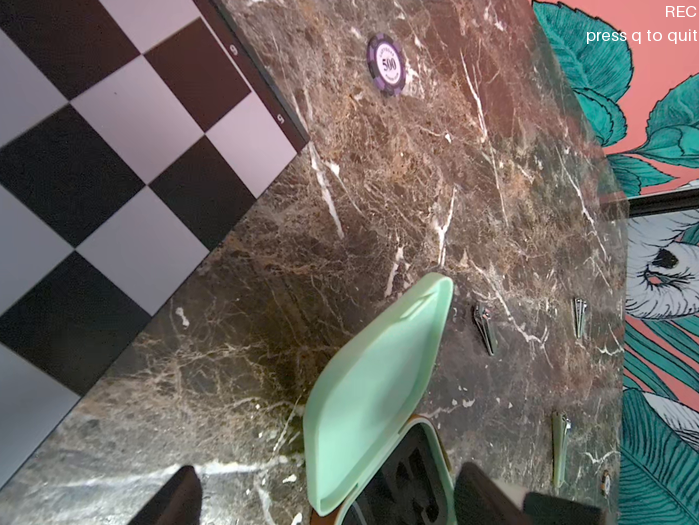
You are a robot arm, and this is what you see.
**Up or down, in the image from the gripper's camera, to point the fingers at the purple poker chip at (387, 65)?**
up

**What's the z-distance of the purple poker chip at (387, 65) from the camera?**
9.9 in

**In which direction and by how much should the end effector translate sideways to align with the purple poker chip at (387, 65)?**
1.8 in right

